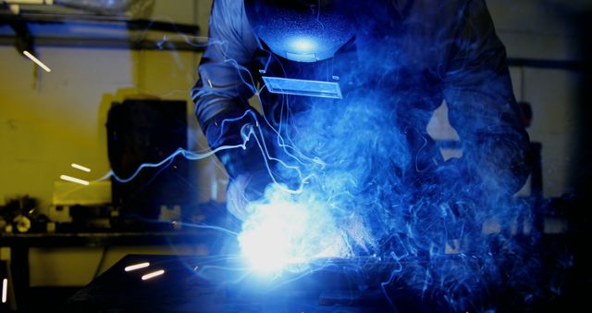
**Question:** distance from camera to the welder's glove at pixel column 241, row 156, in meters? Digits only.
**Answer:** 1.537

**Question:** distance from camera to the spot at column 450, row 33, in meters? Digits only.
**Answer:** 1.624

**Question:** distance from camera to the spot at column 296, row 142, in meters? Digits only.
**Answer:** 1.642

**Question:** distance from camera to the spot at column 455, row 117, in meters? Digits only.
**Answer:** 1.677

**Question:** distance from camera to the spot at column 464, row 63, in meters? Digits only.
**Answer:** 1.647

